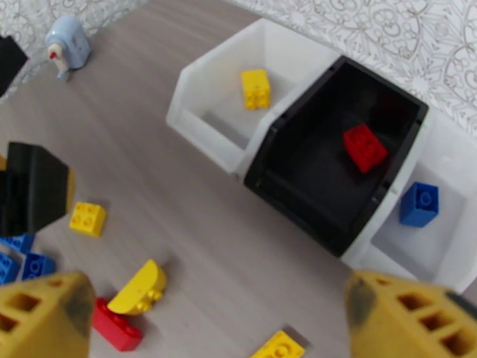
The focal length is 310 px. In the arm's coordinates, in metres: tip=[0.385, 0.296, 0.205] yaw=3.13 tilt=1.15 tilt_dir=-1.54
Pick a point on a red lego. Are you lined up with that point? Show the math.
Red lego: at (113, 326)
Spot straight below the gripper: (247, 326)
Offset right in the image ~ -0.116 m
Offset up in the image ~ -0.009 m
Image right, in the arm's axes = (cos(yaw), sin(yaw)) = (cos(3.13), sin(3.13)) = (-1.000, 0.012)
Image up, in the arm's axes = (-sin(yaw), cos(yaw)) = (-0.012, -1.000)
Move = offset right * image right + offset up * image up = -0.116 * (-1.000, 0.012) + (-0.009) * (-0.012, -1.000) = (0.116, 0.008) m
Target = tip + move = (0.385, 0.296) + (0.116, 0.008) = (0.501, 0.304) m
Length of the move = sqrt(0.116**2 + 0.008**2) = 0.116 m
Lined up (within 0.02 m)? 0.116 >= 0.02, so no
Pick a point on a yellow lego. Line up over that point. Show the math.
Yellow lego: at (136, 298)
Spot straight below the gripper: (247, 326)
Offset right in the image ~ -0.095 m
Offset up in the image ~ 0.021 m
Image right, in the arm's axes = (cos(yaw), sin(yaw)) = (cos(3.13), sin(3.13)) = (-1.000, 0.012)
Image up, in the arm's axes = (-sin(yaw), cos(yaw)) = (-0.012, -1.000)
Move = offset right * image right + offset up * image up = -0.095 * (-1.000, 0.012) + 0.021 * (-0.012, -1.000) = (0.095, -0.022) m
Target = tip + move = (0.385, 0.296) + (0.095, -0.022) = (0.480, 0.274) m
Length of the move = sqrt(0.095**2 + (-0.022)**2) = 0.098 m
Lined up to begin with (within 0.02 m)? 0.098 >= 0.02, so no
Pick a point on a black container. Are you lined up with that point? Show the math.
Black container: at (302, 172)
Spot straight below the gripper: (247, 326)
Offset right in the image ~ 0.068 m
Offset up in the image ~ 0.159 m
Image right, in the arm's axes = (cos(yaw), sin(yaw)) = (cos(3.13), sin(3.13)) = (-1.000, 0.012)
Image up, in the arm's axes = (-sin(yaw), cos(yaw)) = (-0.012, -1.000)
Move = offset right * image right + offset up * image up = 0.068 * (-1.000, 0.012) + 0.159 * (-0.012, -1.000) = (-0.070, -0.158) m
Target = tip + move = (0.385, 0.296) + (-0.070, -0.158) = (0.315, 0.138) m
Length of the move = sqrt((-0.070)**2 + (-0.158)**2) = 0.173 m
Lined up (within 0.02 m)? 0.173 >= 0.02, so no
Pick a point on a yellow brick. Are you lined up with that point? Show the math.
Yellow brick: at (87, 219)
Spot straight below the gripper: (247, 326)
Offset right in the image ~ -0.165 m
Offset up in the image ~ 0.102 m
Image right, in the arm's axes = (cos(yaw), sin(yaw)) = (cos(3.13), sin(3.13)) = (-1.000, 0.012)
Image up, in the arm's axes = (-sin(yaw), cos(yaw)) = (-0.012, -1.000)
Move = offset right * image right + offset up * image up = -0.165 * (-1.000, 0.012) + 0.102 * (-0.012, -1.000) = (0.164, -0.104) m
Target = tip + move = (0.385, 0.296) + (0.164, -0.104) = (0.549, 0.192) m
Length of the move = sqrt(0.164**2 + (-0.104)**2) = 0.194 m
Lined up (within 0.02 m)? 0.194 >= 0.02, so no
